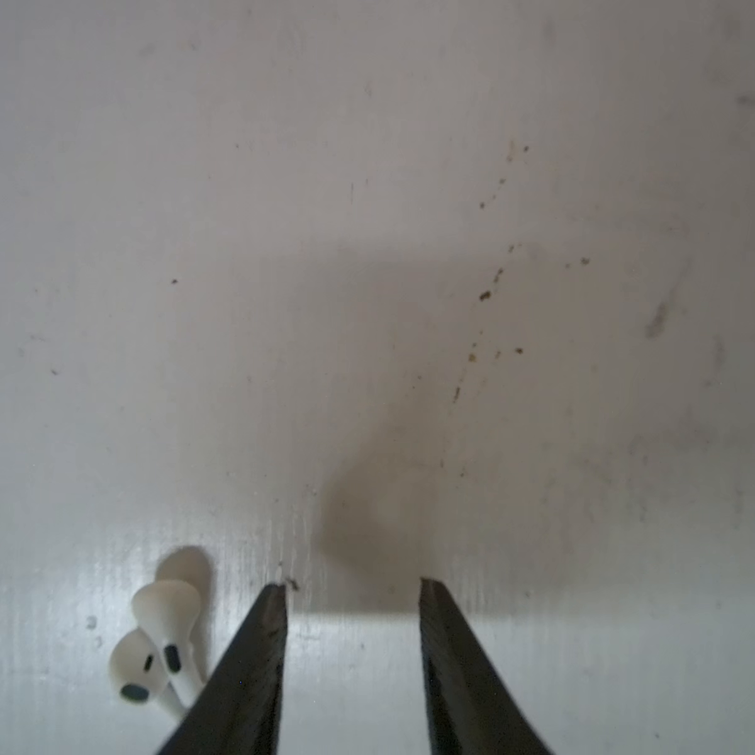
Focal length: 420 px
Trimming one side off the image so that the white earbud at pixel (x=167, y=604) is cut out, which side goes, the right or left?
left
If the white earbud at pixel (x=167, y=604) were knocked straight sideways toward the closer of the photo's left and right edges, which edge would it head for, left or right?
left
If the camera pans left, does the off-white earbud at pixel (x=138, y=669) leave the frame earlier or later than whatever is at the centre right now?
later
